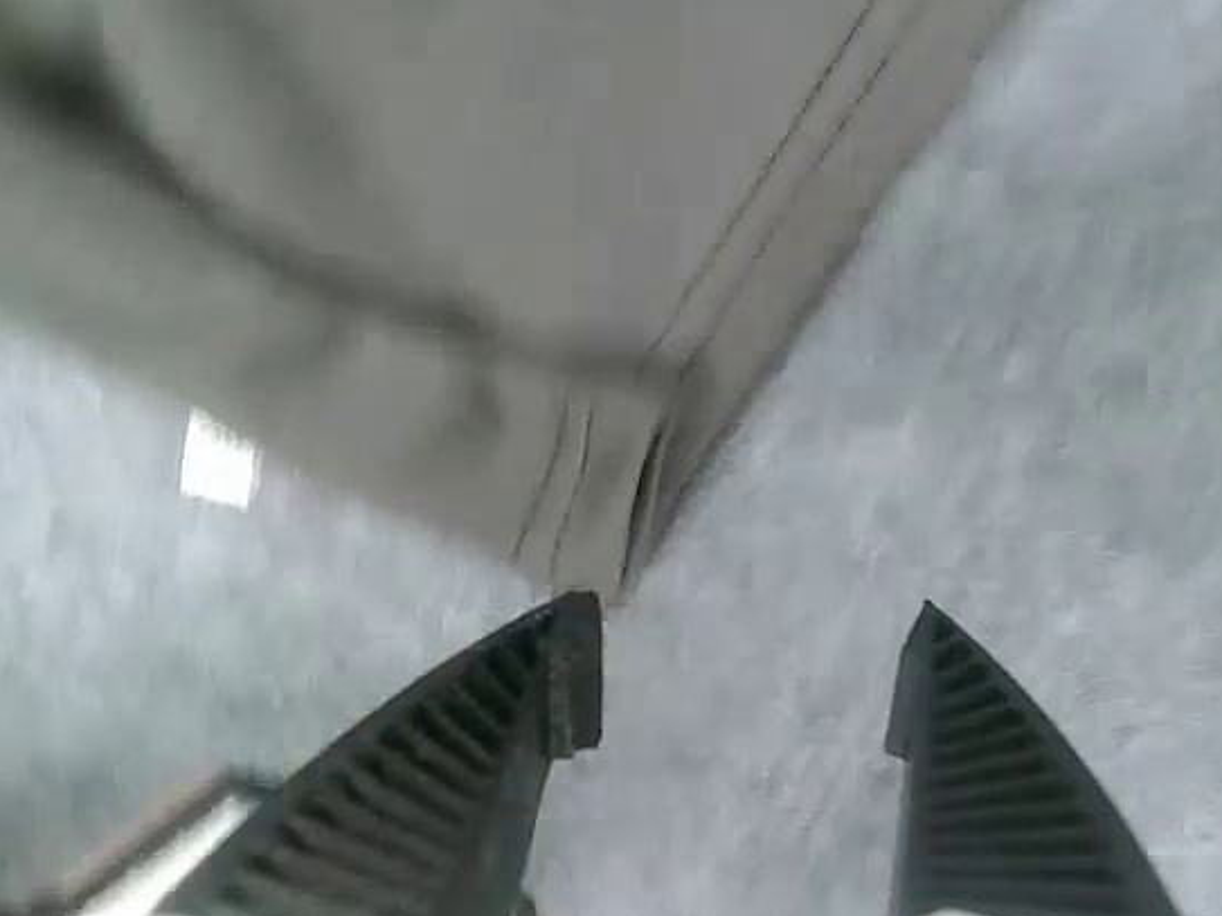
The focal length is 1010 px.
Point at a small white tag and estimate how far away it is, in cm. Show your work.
Location: (219, 462)
Endpoints: (183, 451), (258, 472)
Size in pixels = √((258 − 183)² + (472 − 451)²) = 78 px
True size ≈ 1.5 cm
Depth = focal length × true size / size in pixels = 1010 × 1.5 / 78 = 19.4 cm
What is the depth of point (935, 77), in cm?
17.3
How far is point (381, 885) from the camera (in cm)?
8.4
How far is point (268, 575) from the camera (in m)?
0.205
